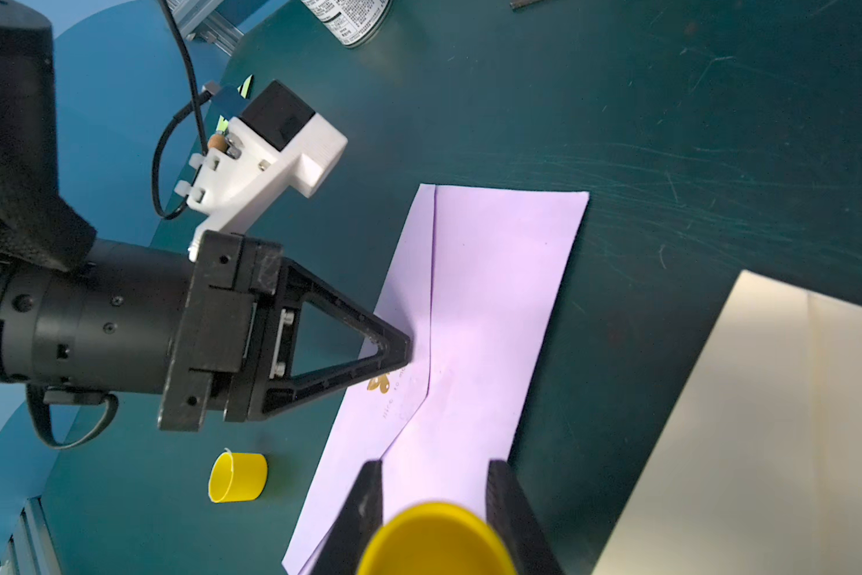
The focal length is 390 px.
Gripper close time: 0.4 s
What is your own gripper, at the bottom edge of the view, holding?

There is a round yellow object, like a small cup or cap, between my gripper's fingers.

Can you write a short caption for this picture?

A robot workspace with a black gripper arm reaching over paper items on a dark green table.

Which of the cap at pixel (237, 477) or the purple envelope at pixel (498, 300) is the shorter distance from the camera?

the purple envelope

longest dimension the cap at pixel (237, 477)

4cm

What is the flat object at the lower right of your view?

It is a cream-coloured, flat item that looks like a folder or a sheet of card.

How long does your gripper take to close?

My gripper takes 0.4 s to close.

